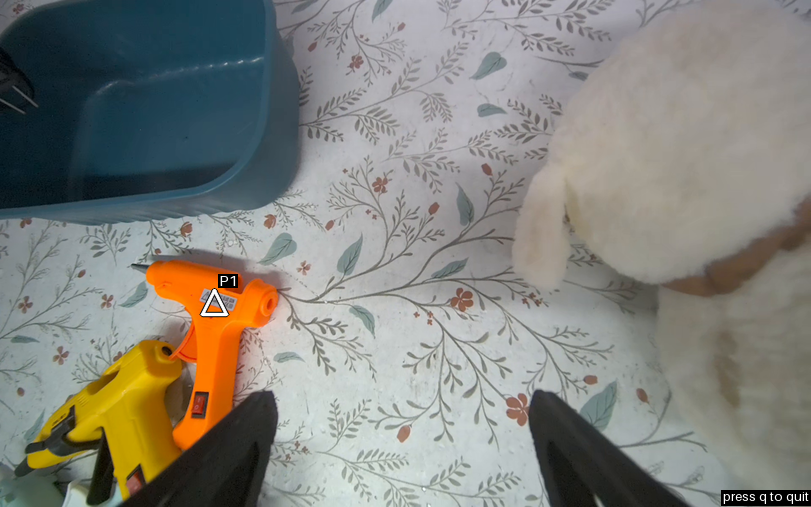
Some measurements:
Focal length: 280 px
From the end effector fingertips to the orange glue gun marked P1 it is 17.9 centimeters.
